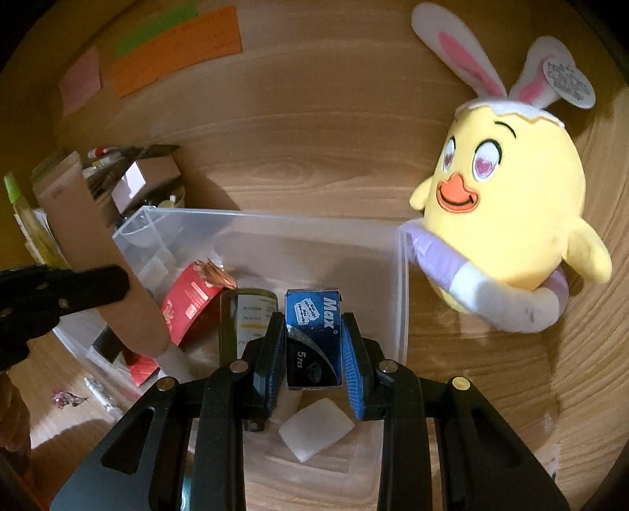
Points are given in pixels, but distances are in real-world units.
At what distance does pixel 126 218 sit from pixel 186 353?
0.633ft

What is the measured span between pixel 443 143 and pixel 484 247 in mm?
149

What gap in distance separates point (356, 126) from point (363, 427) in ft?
0.858

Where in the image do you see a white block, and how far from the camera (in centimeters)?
(317,429), 10.4 centimeters

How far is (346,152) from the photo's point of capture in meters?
0.240

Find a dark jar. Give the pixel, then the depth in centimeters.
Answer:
(244, 315), 14.3 centimeters

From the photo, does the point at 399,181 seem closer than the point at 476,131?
No

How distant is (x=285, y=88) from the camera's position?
199mm

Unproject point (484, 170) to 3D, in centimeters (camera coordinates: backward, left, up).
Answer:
(-11.5, -10.9, 5.6)

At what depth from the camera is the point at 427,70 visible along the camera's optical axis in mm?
158

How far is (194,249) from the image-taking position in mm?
232

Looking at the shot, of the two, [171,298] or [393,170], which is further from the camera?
[393,170]

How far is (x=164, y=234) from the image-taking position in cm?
22.8

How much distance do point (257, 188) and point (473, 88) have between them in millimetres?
269

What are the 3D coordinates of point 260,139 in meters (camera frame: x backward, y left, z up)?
(-0.243, 0.055, 0.136)

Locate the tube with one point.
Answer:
[98,252]

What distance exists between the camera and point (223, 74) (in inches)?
7.50

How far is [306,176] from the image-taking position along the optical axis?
0.268 metres

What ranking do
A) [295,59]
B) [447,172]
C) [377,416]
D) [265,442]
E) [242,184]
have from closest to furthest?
[377,416], [265,442], [447,172], [295,59], [242,184]

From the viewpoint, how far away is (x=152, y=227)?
22.4cm
